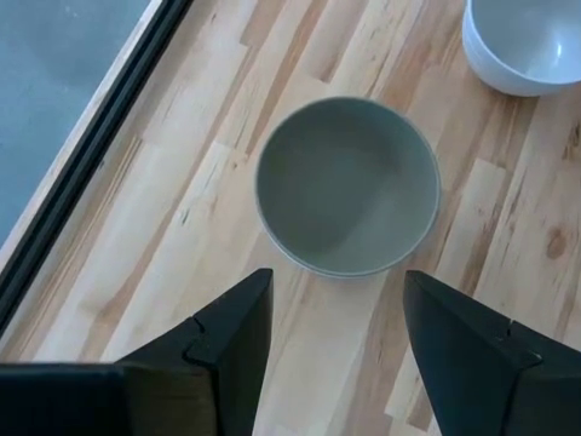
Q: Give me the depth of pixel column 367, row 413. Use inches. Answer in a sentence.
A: The image puts pixel column 367, row 413 at a depth of 14.2 inches.
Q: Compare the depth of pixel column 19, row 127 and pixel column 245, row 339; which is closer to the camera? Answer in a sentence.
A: Of pixel column 19, row 127 and pixel column 245, row 339, the camera is closer to pixel column 245, row 339.
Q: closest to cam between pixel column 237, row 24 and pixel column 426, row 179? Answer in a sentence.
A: Of pixel column 426, row 179 and pixel column 237, row 24, the one nearer the lens is pixel column 426, row 179.
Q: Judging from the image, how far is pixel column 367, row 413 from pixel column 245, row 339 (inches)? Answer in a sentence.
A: distance from pixel column 367, row 413 to pixel column 245, row 339 is roughly 13.2 inches
